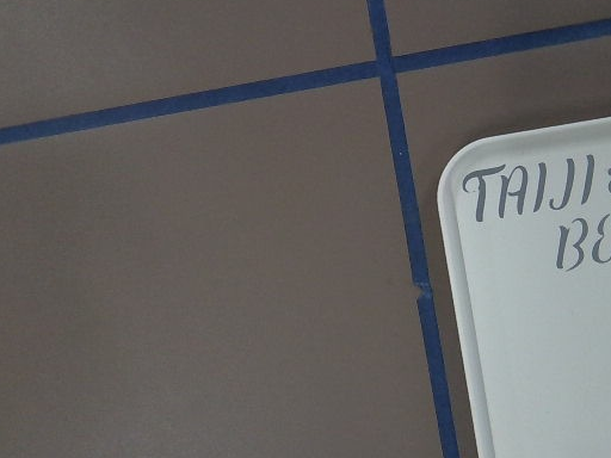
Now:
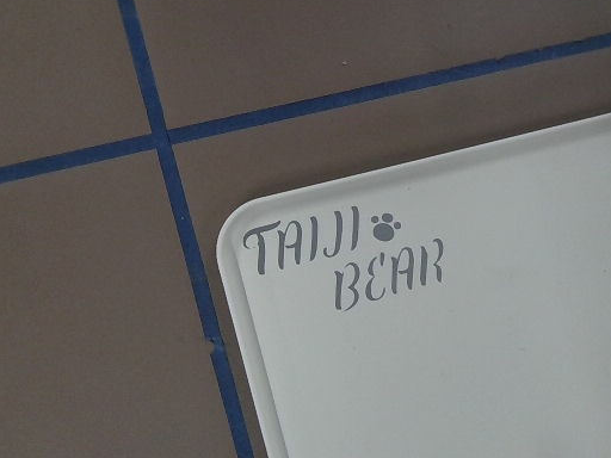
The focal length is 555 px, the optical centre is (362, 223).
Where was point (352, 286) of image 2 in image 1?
[578, 245]
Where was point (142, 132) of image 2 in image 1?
[366, 58]
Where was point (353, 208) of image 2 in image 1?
[589, 156]
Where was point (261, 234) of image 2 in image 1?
[483, 178]
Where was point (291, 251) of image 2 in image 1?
[514, 199]
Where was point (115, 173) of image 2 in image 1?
[336, 101]
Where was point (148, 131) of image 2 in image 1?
[373, 57]
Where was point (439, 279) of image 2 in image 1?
out of view
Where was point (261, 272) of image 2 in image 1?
[479, 219]
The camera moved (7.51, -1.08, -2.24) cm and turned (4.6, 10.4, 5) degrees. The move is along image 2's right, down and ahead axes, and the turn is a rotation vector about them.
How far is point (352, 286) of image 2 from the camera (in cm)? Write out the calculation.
Same point in image 1: (578, 245)
Lens distortion: small
Without the rotation = (578, 245) rotated by (-4.6, -10.4, -5) degrees = (472, 274)
Parallax in x = 472 - 352 = 120 px
Pixels from centre = 472 - 362 = 110 px
Depth = (focal length * move right - pixels from centre * move ahead) / parallax = (555 * 7.51 - 110 * (-2.24)) / 120 = (4168.05 - (-246.4)) / 120 = 4414.45 / 120 = 36.8 cm
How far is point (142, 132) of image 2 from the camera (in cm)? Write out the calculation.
Same point in image 1: (366, 58)
Lens distortion: small
Without the rotation = (366, 58) rotated by (-4.6, -10.4, -5) degrees = (253, 108)
Parallax in x = 253 - 142 = 111 px
Pixels from centre = 253 - 362 = -109 px
Depth = (focal length * move right - pixels from centre * move ahead) / parallax = (555 * 7.51 - (-109) * (-2.24)) / 111 = (4168.05 - 244.16) / 111 = 3923.89 / 111 = 35.4 cm
